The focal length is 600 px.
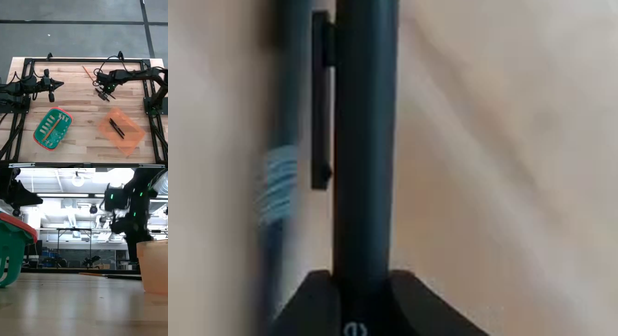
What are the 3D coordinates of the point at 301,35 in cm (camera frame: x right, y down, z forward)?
(-2.3, -3.3, 15.0)

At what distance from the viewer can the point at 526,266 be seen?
0.544ft

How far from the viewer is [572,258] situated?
0.167 meters

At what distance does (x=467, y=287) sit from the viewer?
16.5 cm

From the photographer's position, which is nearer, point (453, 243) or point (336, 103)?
point (336, 103)

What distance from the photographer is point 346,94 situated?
0.095m

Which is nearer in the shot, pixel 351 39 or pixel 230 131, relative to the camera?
pixel 351 39

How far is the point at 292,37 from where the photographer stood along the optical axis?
15.0 centimetres

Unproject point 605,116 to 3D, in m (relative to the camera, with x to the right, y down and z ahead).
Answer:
(0.053, -0.013, 0.161)

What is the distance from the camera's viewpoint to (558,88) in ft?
0.521

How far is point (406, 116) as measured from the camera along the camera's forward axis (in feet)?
0.511

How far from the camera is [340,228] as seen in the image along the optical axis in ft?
0.320

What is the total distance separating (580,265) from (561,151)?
0.104ft

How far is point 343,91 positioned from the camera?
0.095 metres

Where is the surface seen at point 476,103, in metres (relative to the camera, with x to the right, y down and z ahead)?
(0.021, -0.016, 0.157)

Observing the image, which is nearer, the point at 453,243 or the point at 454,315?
the point at 454,315

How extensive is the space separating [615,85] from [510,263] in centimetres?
5.3

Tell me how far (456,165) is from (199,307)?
80 millimetres

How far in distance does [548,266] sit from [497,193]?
0.083 ft
